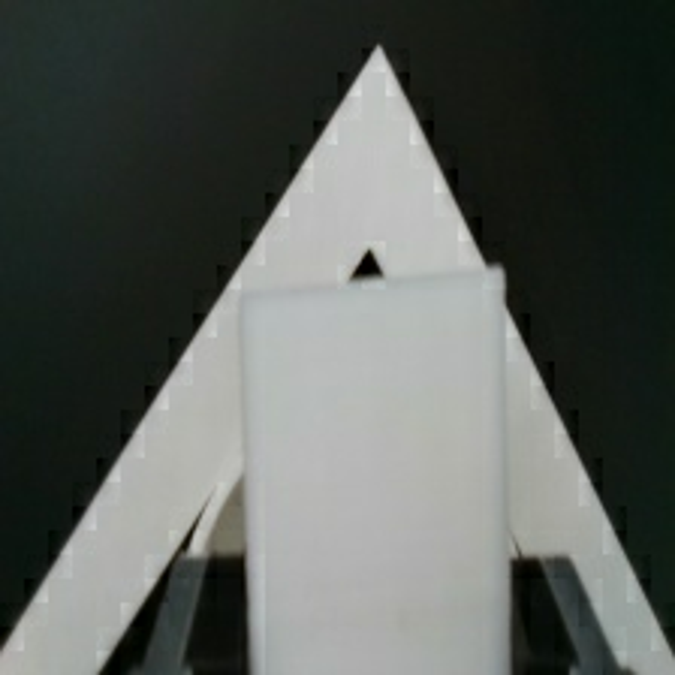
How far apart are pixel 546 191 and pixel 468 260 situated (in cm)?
4.4

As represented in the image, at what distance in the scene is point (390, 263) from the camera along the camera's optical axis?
123mm

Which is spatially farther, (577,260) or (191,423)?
(577,260)

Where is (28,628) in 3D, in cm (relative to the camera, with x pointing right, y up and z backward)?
(-8.7, -4.6, -13.2)

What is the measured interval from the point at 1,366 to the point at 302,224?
11.0cm

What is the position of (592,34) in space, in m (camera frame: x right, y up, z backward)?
(0.076, 0.051, -0.146)

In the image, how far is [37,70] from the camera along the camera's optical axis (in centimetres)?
15.1

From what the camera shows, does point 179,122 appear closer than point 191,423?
No

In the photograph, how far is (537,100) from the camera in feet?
0.485

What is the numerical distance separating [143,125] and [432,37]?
92 millimetres

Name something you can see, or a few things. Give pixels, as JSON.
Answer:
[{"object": "chunky white stool leg", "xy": [369, 453]}]

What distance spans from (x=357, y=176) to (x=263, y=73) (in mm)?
45

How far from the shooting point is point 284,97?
14.9 cm

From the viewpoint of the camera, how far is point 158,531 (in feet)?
0.424

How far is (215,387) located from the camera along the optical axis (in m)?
0.126

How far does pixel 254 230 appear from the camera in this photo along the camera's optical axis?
0.498ft

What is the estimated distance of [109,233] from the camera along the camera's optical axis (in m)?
0.153
